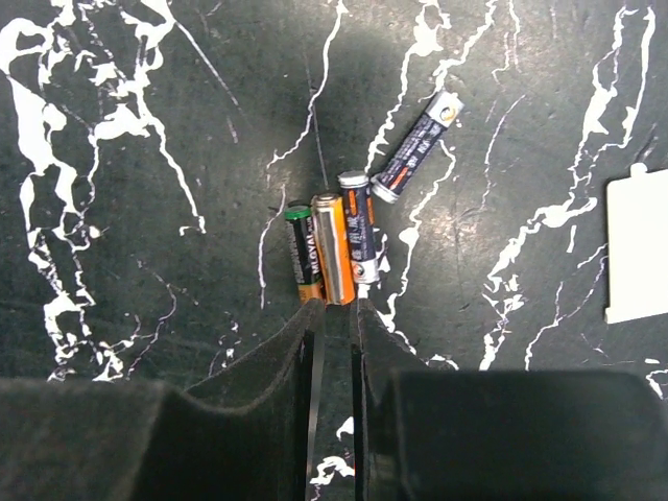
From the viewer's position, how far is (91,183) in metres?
0.17

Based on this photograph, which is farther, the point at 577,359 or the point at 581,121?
the point at 577,359

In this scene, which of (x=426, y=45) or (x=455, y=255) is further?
(x=455, y=255)

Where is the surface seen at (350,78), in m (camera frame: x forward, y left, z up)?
(0.154, -0.006, 0.058)

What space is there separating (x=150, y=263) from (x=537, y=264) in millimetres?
155

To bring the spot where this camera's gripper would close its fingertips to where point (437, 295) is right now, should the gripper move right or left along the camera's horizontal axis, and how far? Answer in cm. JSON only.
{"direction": "right", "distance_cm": 4.2}

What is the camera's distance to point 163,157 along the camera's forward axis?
0.17m

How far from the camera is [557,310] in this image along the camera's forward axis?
0.602 ft

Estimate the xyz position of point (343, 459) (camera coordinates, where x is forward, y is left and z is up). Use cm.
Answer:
(22.2, -0.5, -10.3)

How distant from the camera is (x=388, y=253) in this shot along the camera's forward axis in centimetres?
17.8

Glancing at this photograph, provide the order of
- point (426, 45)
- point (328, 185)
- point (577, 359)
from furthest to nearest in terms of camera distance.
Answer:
point (577, 359)
point (328, 185)
point (426, 45)

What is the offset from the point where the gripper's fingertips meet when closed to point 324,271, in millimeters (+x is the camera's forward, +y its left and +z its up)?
(25, 4, 11)

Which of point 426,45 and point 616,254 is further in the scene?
point 616,254

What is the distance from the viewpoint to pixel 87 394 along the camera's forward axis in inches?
1.34

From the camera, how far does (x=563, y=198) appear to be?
165 mm

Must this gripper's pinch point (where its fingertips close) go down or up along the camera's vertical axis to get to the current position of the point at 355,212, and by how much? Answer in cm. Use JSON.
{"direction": "up", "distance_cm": 3.3}

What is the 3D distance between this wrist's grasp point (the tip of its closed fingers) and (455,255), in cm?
5.8

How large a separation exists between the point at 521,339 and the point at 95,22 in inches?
7.81

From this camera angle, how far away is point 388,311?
0.19m

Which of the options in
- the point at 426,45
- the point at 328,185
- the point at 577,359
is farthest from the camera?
the point at 577,359

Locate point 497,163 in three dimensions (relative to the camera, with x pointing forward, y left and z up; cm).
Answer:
(16.2, -6.0, 3.2)

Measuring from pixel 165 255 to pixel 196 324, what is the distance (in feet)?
0.11

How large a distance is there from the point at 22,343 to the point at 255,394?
0.18 metres

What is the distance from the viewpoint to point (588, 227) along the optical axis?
169mm

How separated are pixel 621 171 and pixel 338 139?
0.344 feet

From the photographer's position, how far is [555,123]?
15.5 cm
